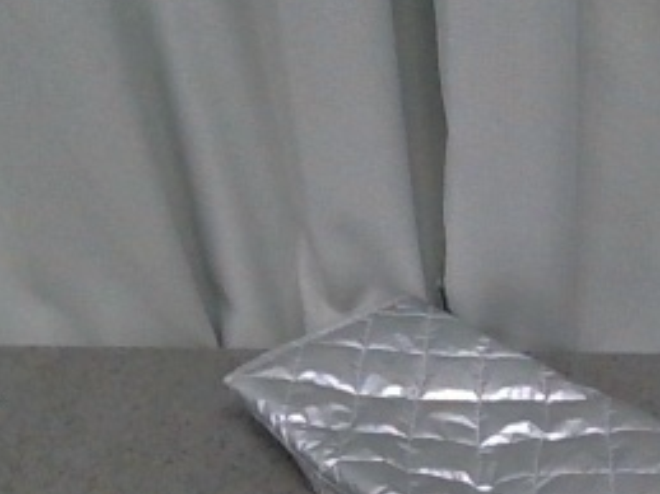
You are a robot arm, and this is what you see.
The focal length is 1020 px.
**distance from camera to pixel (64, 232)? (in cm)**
66.9

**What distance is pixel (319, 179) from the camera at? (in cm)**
62.8

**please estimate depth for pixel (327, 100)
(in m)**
0.605

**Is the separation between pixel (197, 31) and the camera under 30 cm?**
no

